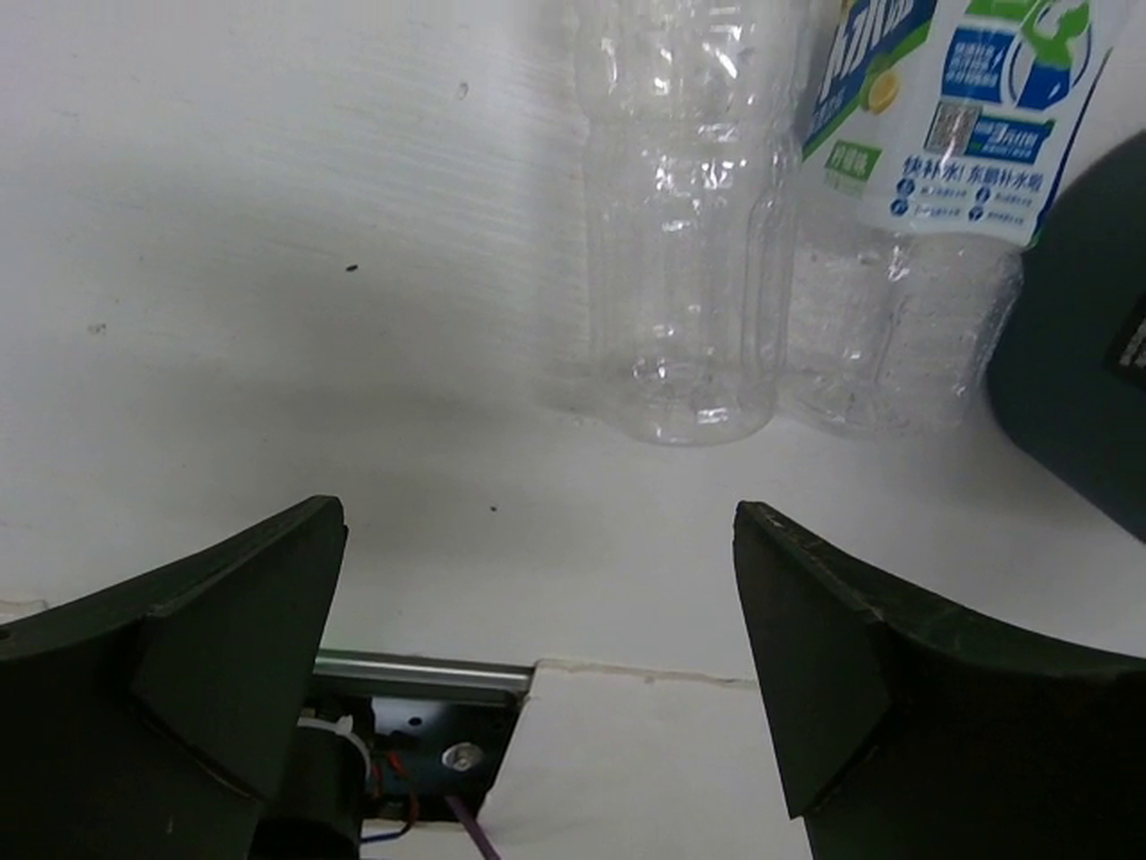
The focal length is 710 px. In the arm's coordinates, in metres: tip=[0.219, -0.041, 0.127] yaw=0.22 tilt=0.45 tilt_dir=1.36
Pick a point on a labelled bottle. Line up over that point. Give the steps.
Labelled bottle: pixel (686, 81)
Going straight down, the gripper lands at: (481, 332)
Offset right in the picture ~ 0.050 m
Offset up in the picture ~ 0.082 m
Picture right, in the arm's axes = (cos(yaw), sin(yaw)) = (cos(0.22), sin(0.22)) = (0.976, 0.218)
Picture up, in the arm's axes = (-sin(yaw), cos(yaw)) = (-0.218, 0.976)
Move = offset right * picture right + offset up * picture up = 0.050 * (0.976, 0.218) + 0.082 * (-0.218, 0.976) = (0.031, 0.091) m
Target = tip + move = (0.219, -0.041) + (0.031, 0.091) = (0.250, 0.050) m
Length of the move = sqrt(0.031**2 + 0.091**2) = 0.096 m
Lined up before moving (within 0.02 m)? 0.096 >= 0.02, so no
